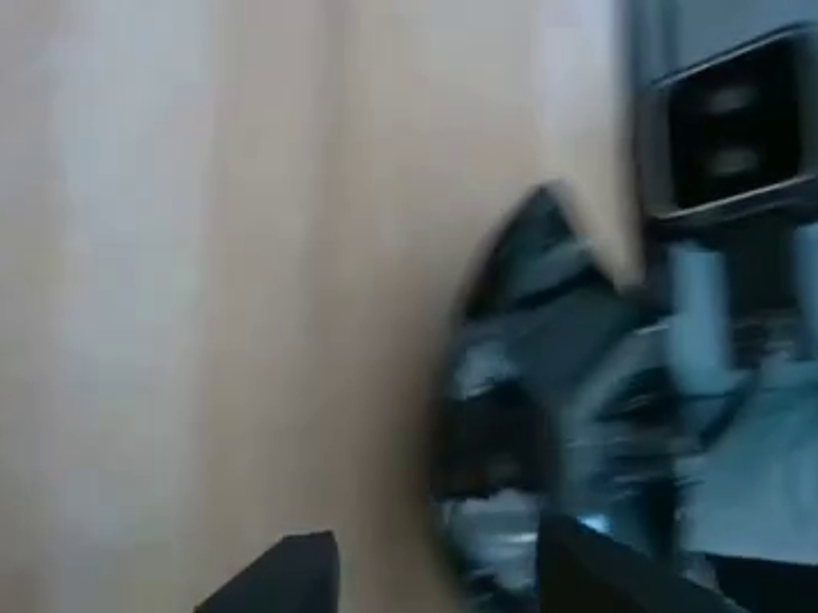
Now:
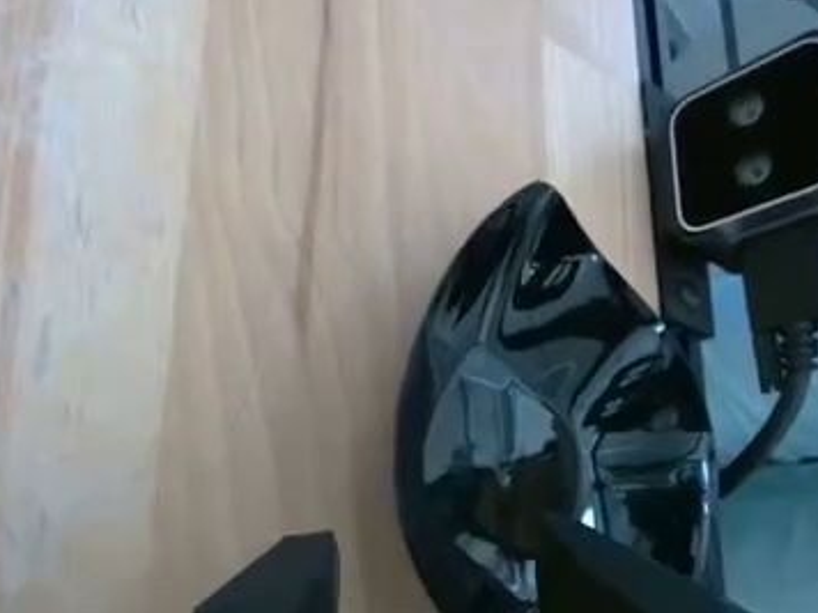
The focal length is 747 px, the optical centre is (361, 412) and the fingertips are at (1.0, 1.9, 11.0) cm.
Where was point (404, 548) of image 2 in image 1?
[412, 527]
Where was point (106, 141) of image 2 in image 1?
[125, 146]
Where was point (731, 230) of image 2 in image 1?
[705, 218]
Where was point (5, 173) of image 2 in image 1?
[28, 187]
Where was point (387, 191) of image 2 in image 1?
[397, 187]
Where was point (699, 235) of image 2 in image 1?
[674, 221]
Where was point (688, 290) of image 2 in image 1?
[657, 267]
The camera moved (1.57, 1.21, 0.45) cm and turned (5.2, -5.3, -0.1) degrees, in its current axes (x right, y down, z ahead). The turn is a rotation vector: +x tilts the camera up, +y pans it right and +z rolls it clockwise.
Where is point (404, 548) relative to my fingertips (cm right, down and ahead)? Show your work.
Same point in image 1: (412, 527)
Lens distortion: small
Corrected for the turn = (412, 527) rotated by (-5.2, 5.3, 0.1) degrees = (483, 599)
Disparity in x = 483 - 404 = 79 px
Pixels from centre = 483 - 361 = 122 px
Depth = (focal length * move right - pixels from centre * move ahead) / disparity = (747 * 1.57 - 122 * 0.45) / 79 = (1172.79 - 54.9) / 79 = 1117.89 / 79 = 14.2 cm
Right of the camera = (x - centre x) * depth / focal length = (404 - 361) * 14.2 / 747 = 0.8 cm
Down from the camera = (y - centre y) * depth / focal length = (548 - 412) * 14.2 / 747 = 2.6 cm
Offset = (right, down, depth) - fingertips = (0.8, 2.6, 14.2) - (1.0, 1.9, 11.0) = (-0.2, 0.7, 3.2) cm
Between the fingers? no
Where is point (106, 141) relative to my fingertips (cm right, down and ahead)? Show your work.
Same point in image 1: (125, 146)
Lens distortion: small
Corrected for the turn = (125, 146) rotated by (-5.2, 5.3, 0.1) degrees = (205, 225)
Disparity in x = 205 - 106 = 99 px
Pixels from centre = 205 - 361 = -156 px
Depth = (focal length * move right - pixels from centre * move ahead) / disparity = (747 * 1.57 - (-156) * 0.45) / 99 = (1172.79 - (-70.2)) / 99 = 1242.99 / 99 = 12.6 cm
Right of the camera = (x - centre x) * depth / focal length = (106 - 361) * 12.6 / 747 = -4.3 cm
Down from the camera = (y - centre y) * depth / focal length = (141 - 412) * 12.6 / 747 = -4.6 cm
Offset = (right, down, depth) - fingertips = (-4.3, -4.6, 12.6) - (1.0, 1.9, 11.0) = (-5.3, -6.5, 1.6) cm
Between the fingers? no
